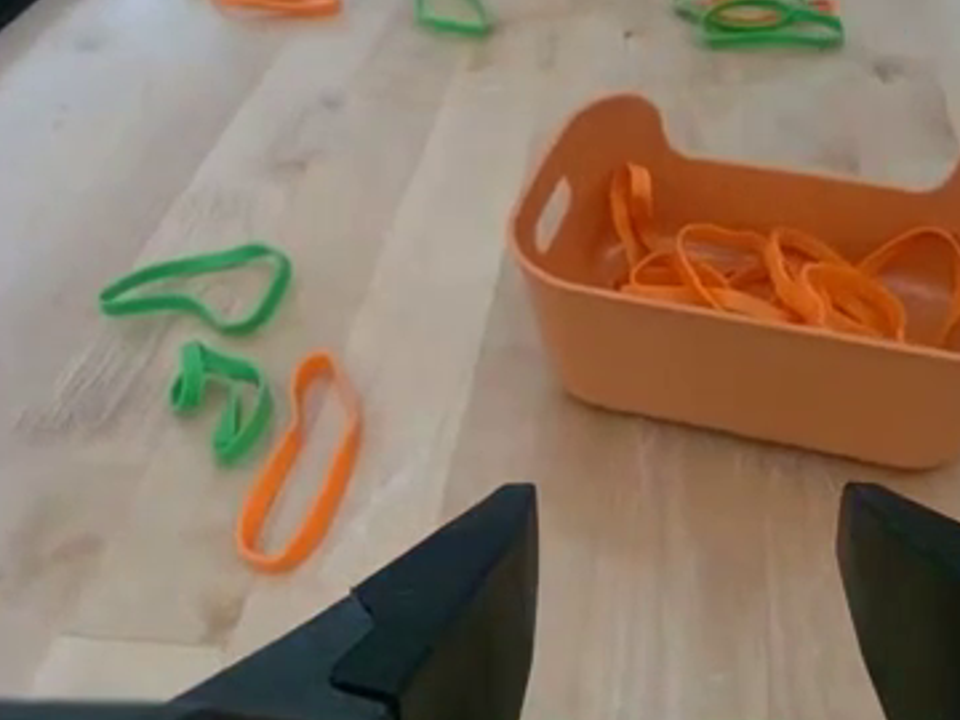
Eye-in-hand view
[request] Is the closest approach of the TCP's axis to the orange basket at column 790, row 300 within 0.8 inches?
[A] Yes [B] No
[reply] [B]
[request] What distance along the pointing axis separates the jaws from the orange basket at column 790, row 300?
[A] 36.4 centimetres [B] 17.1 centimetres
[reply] [B]
